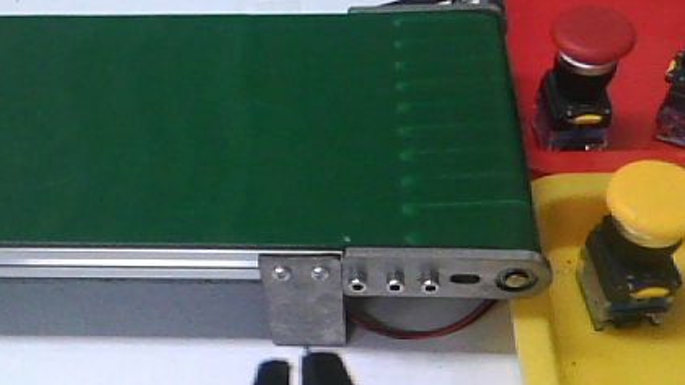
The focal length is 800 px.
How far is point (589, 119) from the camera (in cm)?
39.2
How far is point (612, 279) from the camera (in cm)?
33.5
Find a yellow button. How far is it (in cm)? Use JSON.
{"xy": [654, 201], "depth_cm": 30.6}
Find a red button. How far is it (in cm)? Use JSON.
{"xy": [589, 35], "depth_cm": 37.1}
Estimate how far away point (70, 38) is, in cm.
40.9
